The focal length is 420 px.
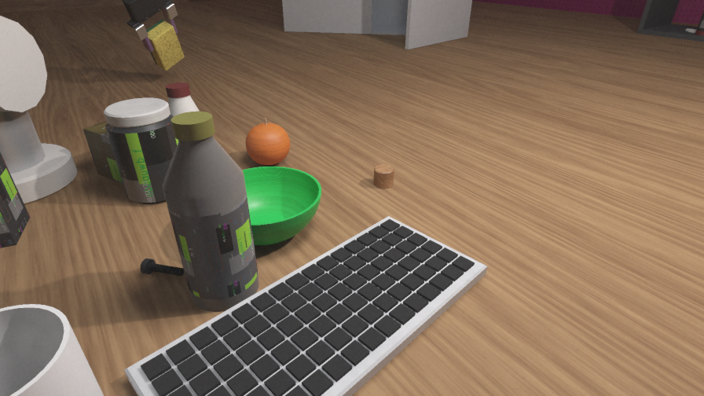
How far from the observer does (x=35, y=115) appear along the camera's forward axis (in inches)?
32.94

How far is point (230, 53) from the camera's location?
136.3 centimetres

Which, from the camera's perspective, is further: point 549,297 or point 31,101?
point 31,101

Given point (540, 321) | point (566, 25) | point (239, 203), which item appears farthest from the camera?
point (566, 25)

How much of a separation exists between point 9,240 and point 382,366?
43.0 centimetres

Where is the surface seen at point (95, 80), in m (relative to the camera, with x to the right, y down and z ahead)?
(-0.654, -0.299, 1.065)

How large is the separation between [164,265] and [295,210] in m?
0.159

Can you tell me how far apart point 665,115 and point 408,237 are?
0.729m

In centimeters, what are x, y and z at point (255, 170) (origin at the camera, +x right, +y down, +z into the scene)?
(-12.0, -3.4, 52.0)

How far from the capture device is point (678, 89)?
1004 mm

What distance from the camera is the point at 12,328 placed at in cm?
27.4

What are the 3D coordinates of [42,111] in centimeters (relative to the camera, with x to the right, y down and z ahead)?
(-63.3, -17.6, 85.3)

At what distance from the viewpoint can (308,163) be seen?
649mm

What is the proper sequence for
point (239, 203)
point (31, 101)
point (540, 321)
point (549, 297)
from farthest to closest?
point (31, 101) > point (549, 297) > point (540, 321) > point (239, 203)

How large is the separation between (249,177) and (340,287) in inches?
8.26

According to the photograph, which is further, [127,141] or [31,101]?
[31,101]

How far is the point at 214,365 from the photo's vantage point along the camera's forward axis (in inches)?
12.18

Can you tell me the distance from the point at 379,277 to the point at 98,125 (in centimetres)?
46.4

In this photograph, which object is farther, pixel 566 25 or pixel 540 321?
pixel 566 25

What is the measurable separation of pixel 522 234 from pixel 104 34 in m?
1.798

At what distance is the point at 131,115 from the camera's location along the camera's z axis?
480 millimetres

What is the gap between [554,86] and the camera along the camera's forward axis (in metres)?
1.025

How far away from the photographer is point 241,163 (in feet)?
2.126
